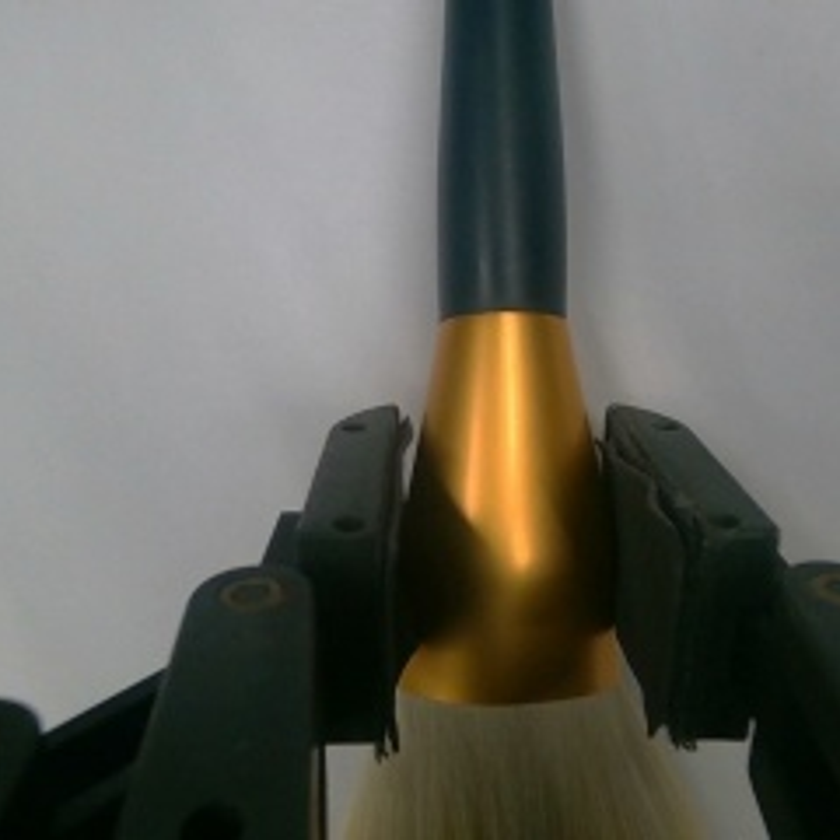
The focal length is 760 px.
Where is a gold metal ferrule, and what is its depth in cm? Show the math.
Location: (505, 540)
Endpoints: (499, 312), (511, 701)
Apparent size = sqrt((511 - 499)**2 + (701 - 312)**2) = 389 px
Real size ~ 4.2 cm
Distance from the camera = focal length * real size / apparent size = 760 * 4.2 / 389 = 8.2 cm
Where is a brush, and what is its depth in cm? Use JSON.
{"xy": [530, 761], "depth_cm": 8.2}
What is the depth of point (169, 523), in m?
0.123
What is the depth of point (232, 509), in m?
0.122
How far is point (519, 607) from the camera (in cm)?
8.2
